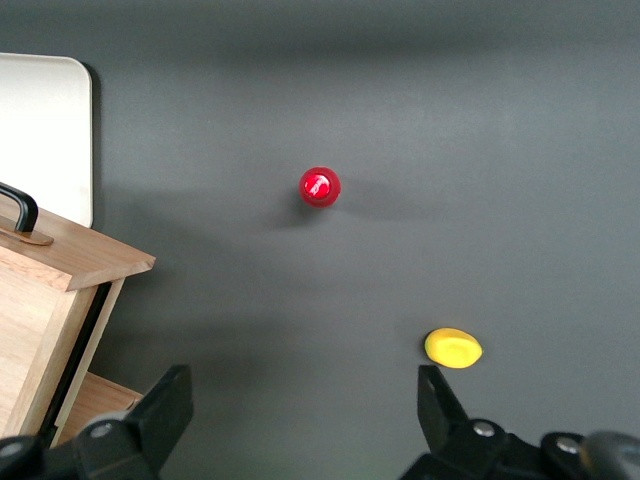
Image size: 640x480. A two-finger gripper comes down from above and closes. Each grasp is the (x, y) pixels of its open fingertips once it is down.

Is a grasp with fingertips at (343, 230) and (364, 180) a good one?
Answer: No

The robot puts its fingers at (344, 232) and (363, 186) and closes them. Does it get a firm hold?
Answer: No

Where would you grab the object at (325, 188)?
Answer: [[307, 213], [330, 167]]

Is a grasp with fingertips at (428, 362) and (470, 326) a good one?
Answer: Yes

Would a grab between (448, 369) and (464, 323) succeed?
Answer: Yes

